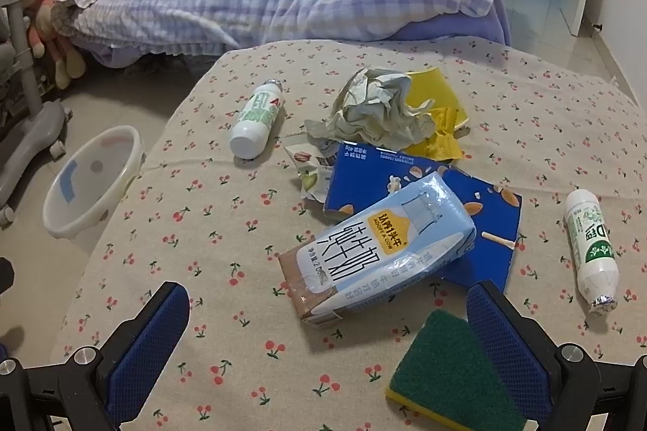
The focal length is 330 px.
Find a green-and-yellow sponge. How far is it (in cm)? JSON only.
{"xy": [457, 381], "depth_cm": 15.3}
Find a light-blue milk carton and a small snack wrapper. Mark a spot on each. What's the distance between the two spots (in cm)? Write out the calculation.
Light-blue milk carton: pixel (376, 247), depth ~ 19.8 cm
Small snack wrapper: pixel (308, 165), depth ~ 27.9 cm
Difference across the image ~ 7.2 cm
Depth difference = 27.9 - 19.8 = 8.1 cm
Total distance = sqrt(difference across the image**2 + depth difference**2) = sqrt(7.2**2 + 8.1**2) = 10.8 cm
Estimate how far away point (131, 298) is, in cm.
23.0
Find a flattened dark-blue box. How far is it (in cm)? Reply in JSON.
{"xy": [483, 225], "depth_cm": 22.9}
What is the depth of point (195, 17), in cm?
68.1
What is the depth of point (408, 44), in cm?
49.4
